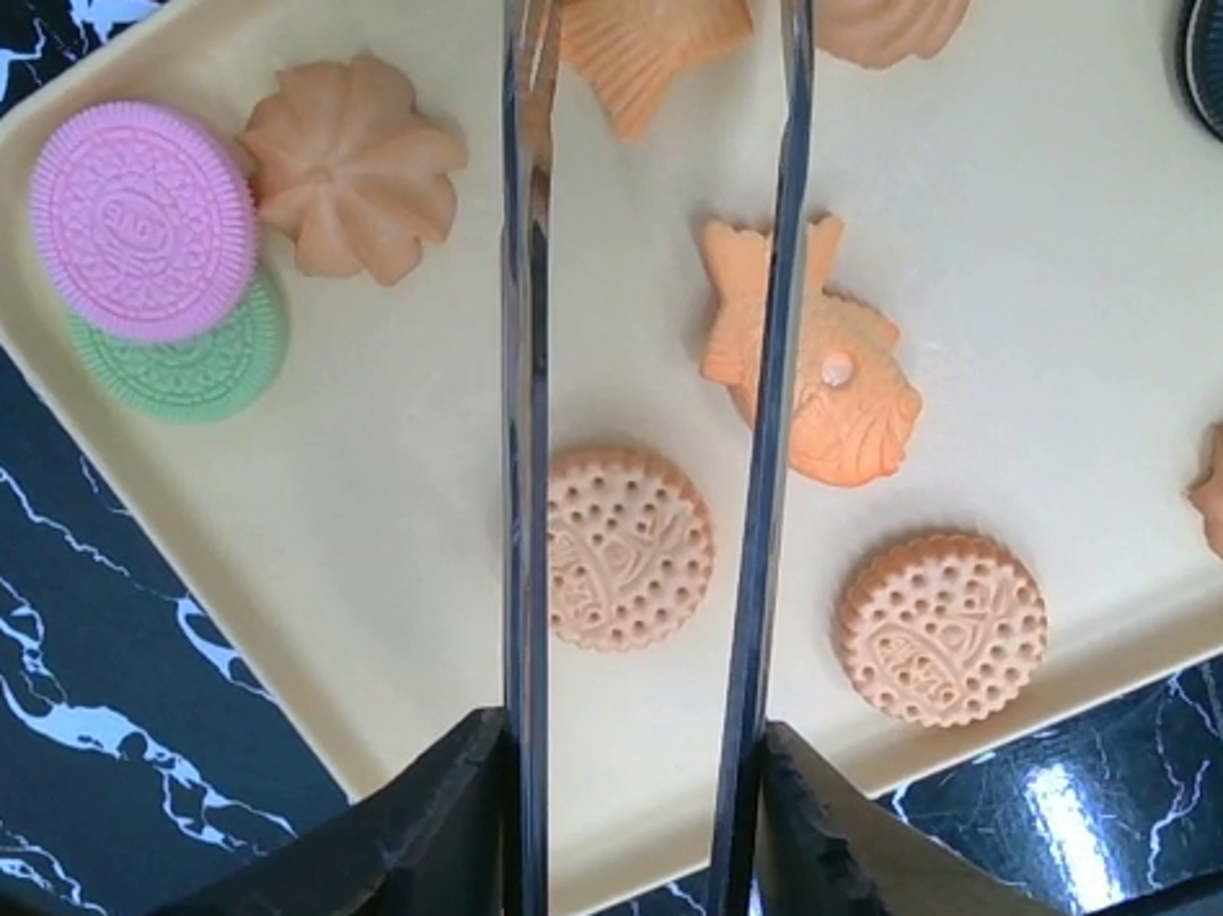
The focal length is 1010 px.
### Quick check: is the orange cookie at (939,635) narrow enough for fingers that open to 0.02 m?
No

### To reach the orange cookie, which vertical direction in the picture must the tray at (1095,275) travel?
down

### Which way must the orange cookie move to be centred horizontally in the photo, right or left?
left

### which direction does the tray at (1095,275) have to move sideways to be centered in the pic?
left

